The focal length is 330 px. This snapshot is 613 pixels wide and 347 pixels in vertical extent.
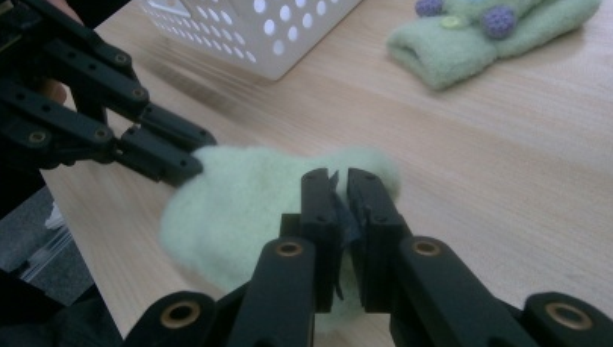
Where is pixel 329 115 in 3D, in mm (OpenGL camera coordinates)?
(14, 35, -203)

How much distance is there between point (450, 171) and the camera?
0.509 ft

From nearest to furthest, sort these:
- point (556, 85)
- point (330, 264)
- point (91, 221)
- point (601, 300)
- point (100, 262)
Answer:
point (330, 264), point (601, 300), point (556, 85), point (100, 262), point (91, 221)

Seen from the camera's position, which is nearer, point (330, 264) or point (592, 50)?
point (330, 264)

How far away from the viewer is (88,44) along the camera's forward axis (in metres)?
0.165

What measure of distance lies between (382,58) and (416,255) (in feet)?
0.585

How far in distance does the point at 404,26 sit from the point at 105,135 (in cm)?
17.6

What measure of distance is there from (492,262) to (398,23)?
17.3 centimetres

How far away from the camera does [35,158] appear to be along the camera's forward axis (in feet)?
0.445

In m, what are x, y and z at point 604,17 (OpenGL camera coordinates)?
(0.159, 0.083, -0.175)

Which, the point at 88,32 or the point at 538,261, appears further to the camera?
the point at 88,32

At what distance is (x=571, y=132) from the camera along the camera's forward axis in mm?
146

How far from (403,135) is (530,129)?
0.190 feet

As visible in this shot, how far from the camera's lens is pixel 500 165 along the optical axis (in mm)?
149

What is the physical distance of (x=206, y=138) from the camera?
6.94 inches

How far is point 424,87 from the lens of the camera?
0.624ft

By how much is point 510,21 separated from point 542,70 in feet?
0.099

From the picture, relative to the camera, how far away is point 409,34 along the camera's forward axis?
194 millimetres

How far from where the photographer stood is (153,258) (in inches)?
7.40

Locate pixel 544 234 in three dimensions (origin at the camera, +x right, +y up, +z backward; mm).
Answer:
(93, -24, -128)

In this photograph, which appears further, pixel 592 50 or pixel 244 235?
pixel 592 50

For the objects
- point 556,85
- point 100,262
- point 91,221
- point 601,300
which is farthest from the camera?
point 91,221

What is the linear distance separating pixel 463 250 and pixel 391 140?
0.225 feet
